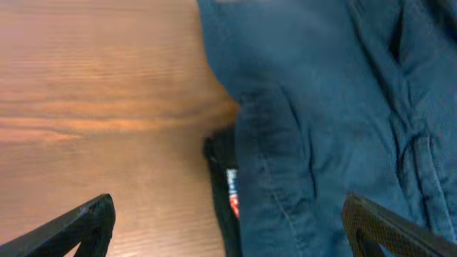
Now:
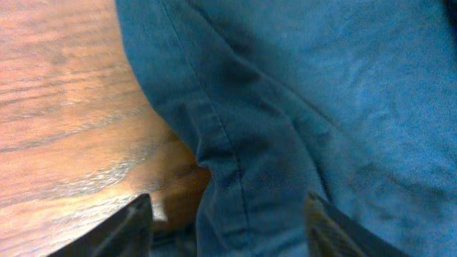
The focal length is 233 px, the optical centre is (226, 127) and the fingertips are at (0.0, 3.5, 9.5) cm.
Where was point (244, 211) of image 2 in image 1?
[255, 134]
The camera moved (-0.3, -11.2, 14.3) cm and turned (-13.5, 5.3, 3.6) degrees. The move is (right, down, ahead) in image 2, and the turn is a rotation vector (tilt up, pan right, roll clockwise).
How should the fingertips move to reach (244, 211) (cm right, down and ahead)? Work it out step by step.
Match in image 1: (255, 134)
Lens distortion: small
Without the rotation = (255, 134) rotated by (13.5, -5.3, -3.6) degrees = (232, 77)
Disparity in y = 77 − 211 = -134 px
Pixels from centre = 77 − 127 = -50 px
Depth = (focal length × move down − pixels from centre × move ahead) / disparity = (233 × (-11.2) − (-50) × 14.3) / (-134) = (-2609.6 − (-715)) / (-134) = -1894.6 / (-134) = 14.1 cm
Right of the camera = (x − centre x) × depth / focal length = (244 − 226) × 14.1 / 233 = 1.1 cm
Down from the camera = (y − centre y) × depth / focal length = (211 − 127) × 14.1 / 233 = 5.1 cm
Offset = (right, down, depth) − fingertips = (1.1, 5.1, 14.1) − (0.0, 3.5, 9.5) = (1.1, 1.6, 4.6) cm
Between the fingers? no
